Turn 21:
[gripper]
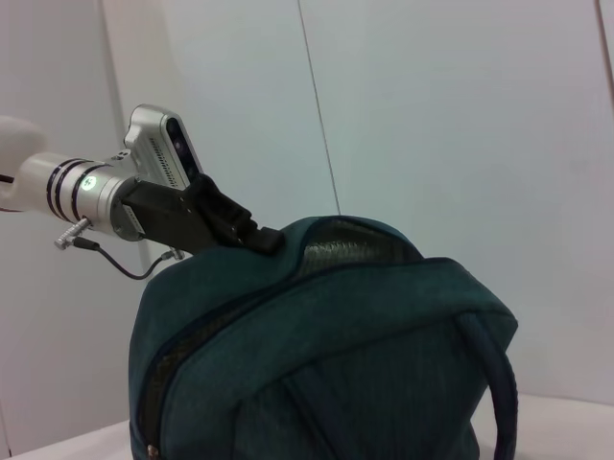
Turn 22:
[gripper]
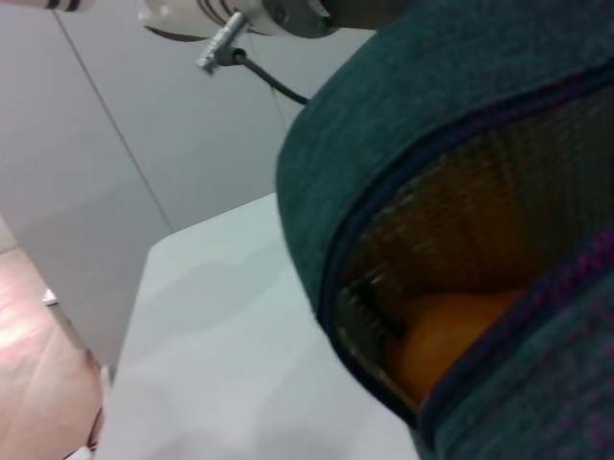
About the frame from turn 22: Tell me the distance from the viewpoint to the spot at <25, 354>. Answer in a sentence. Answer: The distance from the camera to the spot at <25, 354> is 225.5 cm.
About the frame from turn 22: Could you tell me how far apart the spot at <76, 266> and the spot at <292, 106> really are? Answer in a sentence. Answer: The actual distance between the spot at <76, 266> and the spot at <292, 106> is close to 68.1 cm.
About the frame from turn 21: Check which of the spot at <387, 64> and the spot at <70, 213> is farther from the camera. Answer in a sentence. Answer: Of the spot at <387, 64> and the spot at <70, 213>, the one sitting further away is the spot at <387, 64>.
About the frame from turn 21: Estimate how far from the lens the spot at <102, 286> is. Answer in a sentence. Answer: From where the picture was taken, the spot at <102, 286> is about 139.1 cm away.
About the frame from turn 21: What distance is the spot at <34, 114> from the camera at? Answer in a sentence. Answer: In camera coordinates, the spot at <34, 114> has a depth of 135.2 cm.
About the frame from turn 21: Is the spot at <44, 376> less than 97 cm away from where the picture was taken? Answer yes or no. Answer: No
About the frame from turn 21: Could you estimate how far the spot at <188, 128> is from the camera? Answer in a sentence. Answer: The range from the camera to the spot at <188, 128> is 111.2 cm.
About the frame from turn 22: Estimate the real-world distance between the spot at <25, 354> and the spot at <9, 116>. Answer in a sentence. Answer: The distance of the spot at <25, 354> from the spot at <9, 116> is about 130.4 cm.
